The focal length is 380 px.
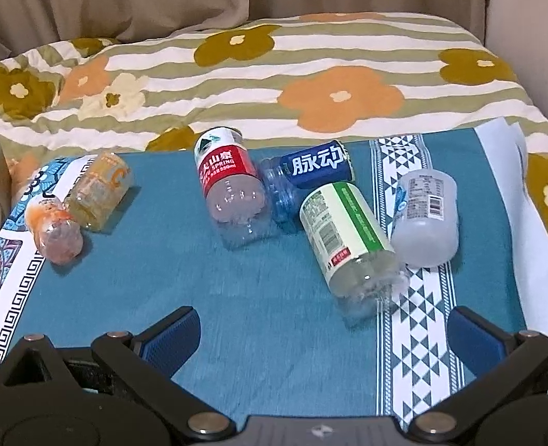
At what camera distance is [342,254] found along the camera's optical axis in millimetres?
292

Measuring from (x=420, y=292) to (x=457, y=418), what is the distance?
28.5 centimetres

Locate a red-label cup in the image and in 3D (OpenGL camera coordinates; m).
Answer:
[232, 190], at (-0.039, 0.030, -0.363)

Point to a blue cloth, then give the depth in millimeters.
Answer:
(263, 315), 334 millimeters

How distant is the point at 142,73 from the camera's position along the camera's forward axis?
1.136 m

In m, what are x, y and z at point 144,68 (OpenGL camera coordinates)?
(-0.431, 0.494, -1.144)

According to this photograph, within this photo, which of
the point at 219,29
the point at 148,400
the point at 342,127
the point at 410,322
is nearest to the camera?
the point at 148,400

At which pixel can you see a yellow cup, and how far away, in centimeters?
(100, 193), 41.5 centimeters

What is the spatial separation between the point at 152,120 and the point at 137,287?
69.2 centimetres

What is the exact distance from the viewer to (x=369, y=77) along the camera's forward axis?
89.6 centimetres

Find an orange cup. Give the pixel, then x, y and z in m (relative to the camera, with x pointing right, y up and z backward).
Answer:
(54, 232), at (-0.244, -0.011, -0.379)

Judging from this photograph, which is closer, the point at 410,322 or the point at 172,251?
the point at 410,322

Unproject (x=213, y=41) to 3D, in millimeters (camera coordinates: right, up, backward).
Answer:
(-208, 580, -1148)

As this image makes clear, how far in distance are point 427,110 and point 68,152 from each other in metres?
0.911

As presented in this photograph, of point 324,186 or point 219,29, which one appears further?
point 219,29

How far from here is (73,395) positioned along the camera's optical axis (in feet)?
0.200

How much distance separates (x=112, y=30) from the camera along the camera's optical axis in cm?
147.3

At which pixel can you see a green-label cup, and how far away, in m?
[349, 237], 0.297 m

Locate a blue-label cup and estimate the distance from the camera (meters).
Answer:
(310, 175), 0.359 meters

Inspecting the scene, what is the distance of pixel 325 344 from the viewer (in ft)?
1.006

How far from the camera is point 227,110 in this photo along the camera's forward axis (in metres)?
0.898

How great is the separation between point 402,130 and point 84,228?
613 millimetres

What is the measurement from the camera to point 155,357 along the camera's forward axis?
103 millimetres
